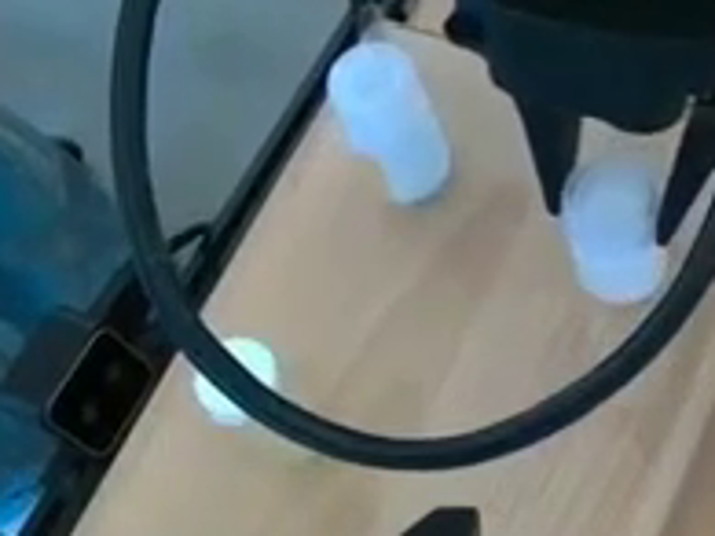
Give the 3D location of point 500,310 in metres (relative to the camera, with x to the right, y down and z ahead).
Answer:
(0.054, 0.016, 0.443)

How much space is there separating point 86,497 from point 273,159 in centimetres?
17.2

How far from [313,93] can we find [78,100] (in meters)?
1.315

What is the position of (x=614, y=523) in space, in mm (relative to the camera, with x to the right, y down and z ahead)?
(87, 86, 393)

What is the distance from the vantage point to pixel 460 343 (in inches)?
17.38

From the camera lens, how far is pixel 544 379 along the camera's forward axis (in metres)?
0.424

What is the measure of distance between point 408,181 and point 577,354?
9.4cm

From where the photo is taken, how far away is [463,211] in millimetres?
468

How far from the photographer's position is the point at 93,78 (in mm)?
1828

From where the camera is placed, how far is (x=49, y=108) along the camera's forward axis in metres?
1.824

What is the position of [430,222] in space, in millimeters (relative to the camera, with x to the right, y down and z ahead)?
(30, -17, 470)

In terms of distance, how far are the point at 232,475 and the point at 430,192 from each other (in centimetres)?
13.1

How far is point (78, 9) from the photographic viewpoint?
1901 mm

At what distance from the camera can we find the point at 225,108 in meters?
1.734

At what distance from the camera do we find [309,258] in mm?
477

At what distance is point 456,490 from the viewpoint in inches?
16.33
